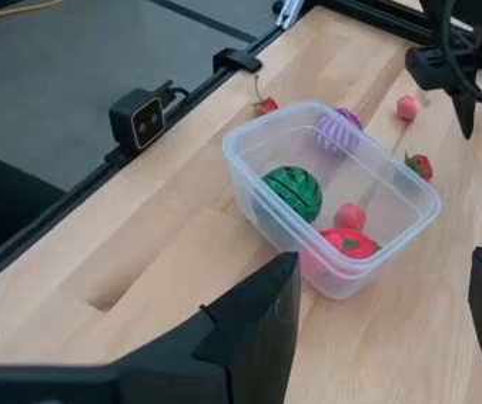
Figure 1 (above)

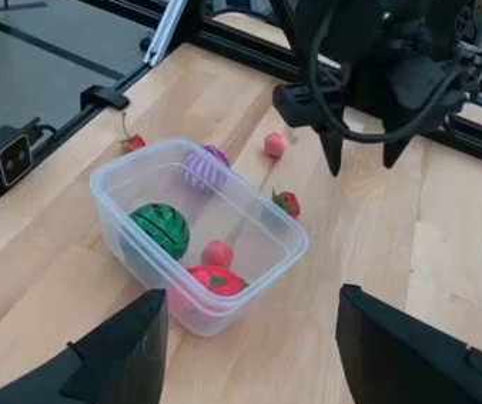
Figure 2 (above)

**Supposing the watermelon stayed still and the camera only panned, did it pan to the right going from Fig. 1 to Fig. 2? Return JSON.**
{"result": "yes"}

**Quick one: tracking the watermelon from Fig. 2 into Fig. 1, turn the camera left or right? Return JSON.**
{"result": "right"}

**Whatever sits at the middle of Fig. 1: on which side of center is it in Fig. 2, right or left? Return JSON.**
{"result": "left"}

